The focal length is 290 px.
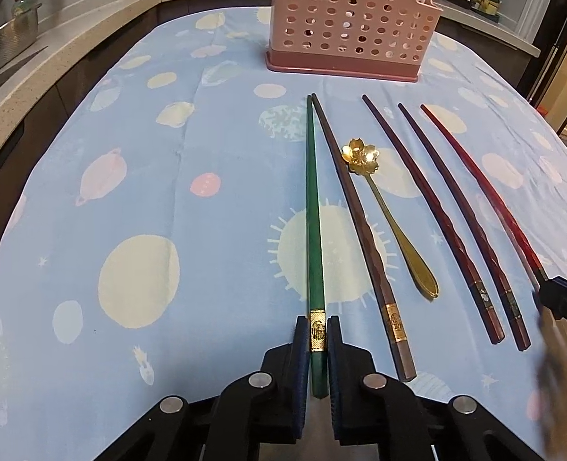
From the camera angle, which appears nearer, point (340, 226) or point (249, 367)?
point (249, 367)

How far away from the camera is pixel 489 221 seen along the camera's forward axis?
173 millimetres

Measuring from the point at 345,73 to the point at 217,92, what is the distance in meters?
0.140

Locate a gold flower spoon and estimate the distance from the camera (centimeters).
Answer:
[366,163], 18.6 centimeters

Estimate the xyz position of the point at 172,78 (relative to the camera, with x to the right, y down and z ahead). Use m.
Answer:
(-0.124, -0.165, 0.268)

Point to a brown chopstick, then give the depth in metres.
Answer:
[361, 227], 0.165 metres

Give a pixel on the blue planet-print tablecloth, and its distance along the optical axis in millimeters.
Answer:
(137,168), 188 millimeters

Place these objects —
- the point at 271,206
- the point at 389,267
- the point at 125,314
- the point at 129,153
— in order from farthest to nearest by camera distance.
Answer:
the point at 129,153
the point at 271,206
the point at 389,267
the point at 125,314

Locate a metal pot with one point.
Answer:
[5, 43]

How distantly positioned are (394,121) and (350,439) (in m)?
0.246

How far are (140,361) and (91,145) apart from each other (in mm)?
191

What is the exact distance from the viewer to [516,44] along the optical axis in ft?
2.057

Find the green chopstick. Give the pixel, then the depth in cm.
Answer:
(312,205), 17.1 cm

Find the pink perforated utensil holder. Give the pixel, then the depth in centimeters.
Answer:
[350,18], 22.9 centimeters

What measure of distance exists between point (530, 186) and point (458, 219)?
0.126 meters

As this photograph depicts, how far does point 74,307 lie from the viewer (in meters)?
0.129

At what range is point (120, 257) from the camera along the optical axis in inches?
5.83

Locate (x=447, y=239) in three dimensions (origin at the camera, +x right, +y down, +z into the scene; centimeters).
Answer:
(10.3, 0.5, 16.2)

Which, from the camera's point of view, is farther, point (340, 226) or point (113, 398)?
point (340, 226)

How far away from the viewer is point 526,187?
200mm

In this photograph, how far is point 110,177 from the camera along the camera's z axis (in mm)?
184

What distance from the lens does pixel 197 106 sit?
23.1 cm

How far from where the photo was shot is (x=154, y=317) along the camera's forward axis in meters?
0.130
